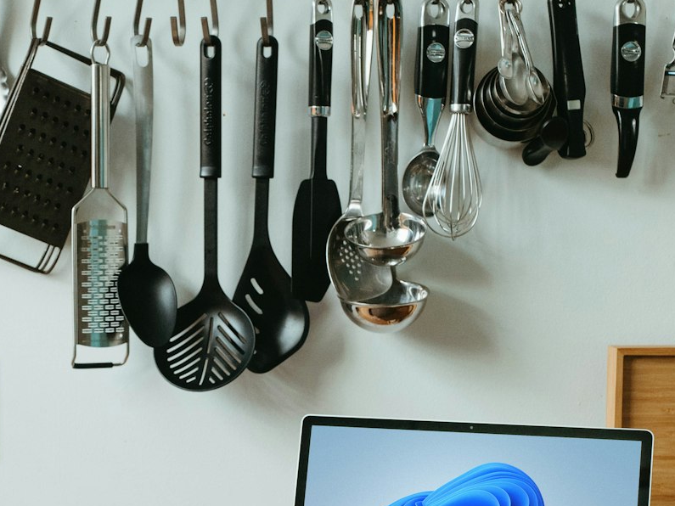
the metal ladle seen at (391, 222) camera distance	1.60 m.
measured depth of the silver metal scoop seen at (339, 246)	1.62 m.
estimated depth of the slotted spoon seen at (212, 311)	1.64 m.
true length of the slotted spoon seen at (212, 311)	0.35 m.
